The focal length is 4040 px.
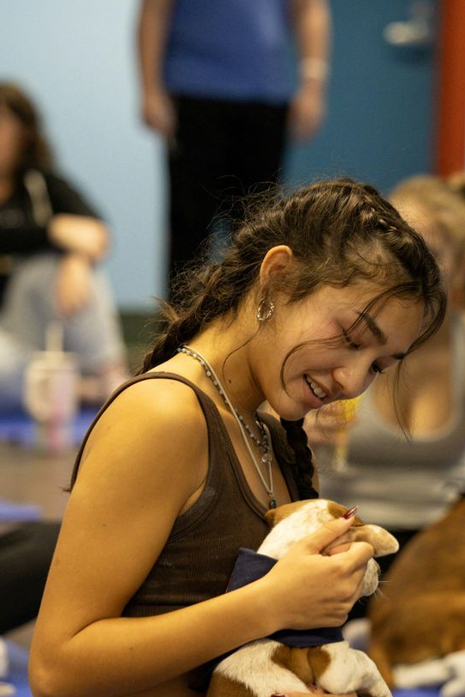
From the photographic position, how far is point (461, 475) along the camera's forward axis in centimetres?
778

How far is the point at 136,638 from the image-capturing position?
3.76 m

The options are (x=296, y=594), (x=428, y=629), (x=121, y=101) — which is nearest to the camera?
(x=296, y=594)

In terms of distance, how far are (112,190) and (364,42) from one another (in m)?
1.67

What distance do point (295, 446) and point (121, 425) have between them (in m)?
0.43

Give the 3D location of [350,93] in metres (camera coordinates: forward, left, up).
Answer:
(17.93, -0.52, 1.13)

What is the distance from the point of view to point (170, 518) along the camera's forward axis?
3868 mm

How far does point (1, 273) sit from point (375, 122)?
5.04 metres

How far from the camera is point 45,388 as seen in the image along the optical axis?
11684mm

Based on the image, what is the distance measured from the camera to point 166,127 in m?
14.1

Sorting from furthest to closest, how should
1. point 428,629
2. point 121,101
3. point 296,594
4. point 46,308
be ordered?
point 121,101 > point 46,308 > point 428,629 > point 296,594

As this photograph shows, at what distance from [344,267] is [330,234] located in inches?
1.9

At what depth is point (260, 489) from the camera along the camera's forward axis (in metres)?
4.06

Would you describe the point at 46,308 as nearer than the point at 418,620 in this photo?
No

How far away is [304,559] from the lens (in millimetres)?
3750

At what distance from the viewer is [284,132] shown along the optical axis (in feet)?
47.2

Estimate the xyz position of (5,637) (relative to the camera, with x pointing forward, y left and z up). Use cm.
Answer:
(775, 44, -55)

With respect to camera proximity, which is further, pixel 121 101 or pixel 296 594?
pixel 121 101

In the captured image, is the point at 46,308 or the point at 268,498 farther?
the point at 46,308

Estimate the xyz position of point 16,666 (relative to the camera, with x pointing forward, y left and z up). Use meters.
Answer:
(7.24, 0.39, -0.57)

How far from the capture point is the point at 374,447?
25.2 feet

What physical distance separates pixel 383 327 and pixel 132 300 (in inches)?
519

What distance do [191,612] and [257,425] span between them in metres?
0.40
